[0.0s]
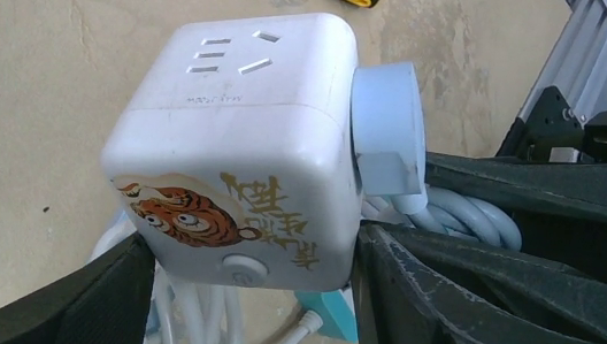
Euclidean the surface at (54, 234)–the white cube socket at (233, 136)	7.9 in.
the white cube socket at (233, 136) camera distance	4.1 in.
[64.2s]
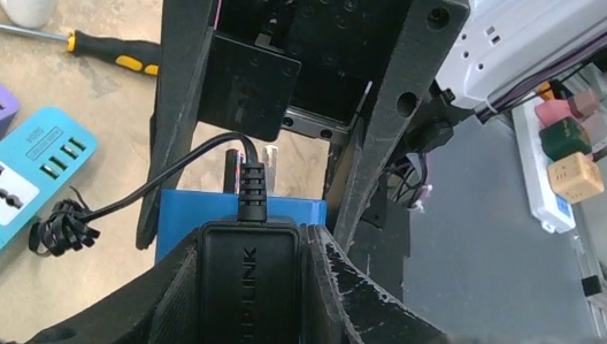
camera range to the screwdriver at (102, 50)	16.6 in.
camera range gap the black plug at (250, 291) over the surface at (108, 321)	1.7 in.
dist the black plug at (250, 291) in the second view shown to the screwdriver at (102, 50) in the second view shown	14.6 in.
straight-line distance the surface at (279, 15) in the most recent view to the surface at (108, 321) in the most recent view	6.5 in.
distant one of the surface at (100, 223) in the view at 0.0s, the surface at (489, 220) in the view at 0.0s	The surface at (100, 223) in the view at 0.0s.
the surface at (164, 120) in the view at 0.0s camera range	4.3 in.
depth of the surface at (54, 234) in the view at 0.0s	10.3 in.
